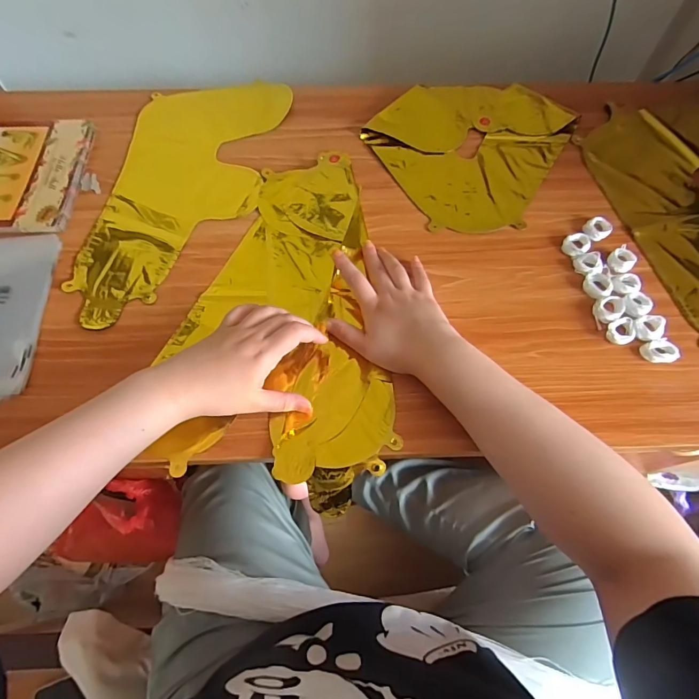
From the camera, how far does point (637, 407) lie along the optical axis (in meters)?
0.404

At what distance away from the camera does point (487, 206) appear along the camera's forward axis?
0.522 m

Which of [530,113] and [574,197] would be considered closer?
[574,197]

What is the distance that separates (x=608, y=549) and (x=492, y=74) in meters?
0.790

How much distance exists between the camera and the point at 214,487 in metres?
0.599

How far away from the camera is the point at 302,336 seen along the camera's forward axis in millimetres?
391

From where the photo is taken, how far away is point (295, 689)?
0.919 feet

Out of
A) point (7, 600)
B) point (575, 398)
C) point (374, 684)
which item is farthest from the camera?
point (7, 600)

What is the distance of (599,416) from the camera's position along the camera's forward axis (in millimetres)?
408

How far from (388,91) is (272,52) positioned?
30.1 cm

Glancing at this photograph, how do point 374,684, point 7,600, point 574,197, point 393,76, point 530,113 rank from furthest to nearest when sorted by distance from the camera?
point 7,600
point 393,76
point 530,113
point 574,197
point 374,684

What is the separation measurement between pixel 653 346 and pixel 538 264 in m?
0.146

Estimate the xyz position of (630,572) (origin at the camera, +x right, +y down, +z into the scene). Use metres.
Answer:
(0.199, 0.157, 0.292)

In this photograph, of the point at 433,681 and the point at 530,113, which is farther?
the point at 530,113

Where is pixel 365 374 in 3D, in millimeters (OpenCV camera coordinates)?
(16, 26, 427)

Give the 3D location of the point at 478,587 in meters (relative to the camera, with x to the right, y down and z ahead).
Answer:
(0.166, 0.307, 0.533)

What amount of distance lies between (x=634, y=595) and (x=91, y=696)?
2.066ft

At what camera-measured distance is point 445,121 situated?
58.3 centimetres

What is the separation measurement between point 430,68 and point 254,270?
1.900 feet

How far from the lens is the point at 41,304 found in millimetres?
455

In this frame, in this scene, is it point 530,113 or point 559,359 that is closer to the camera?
point 559,359

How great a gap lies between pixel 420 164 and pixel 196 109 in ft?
1.094

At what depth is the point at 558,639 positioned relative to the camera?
463mm
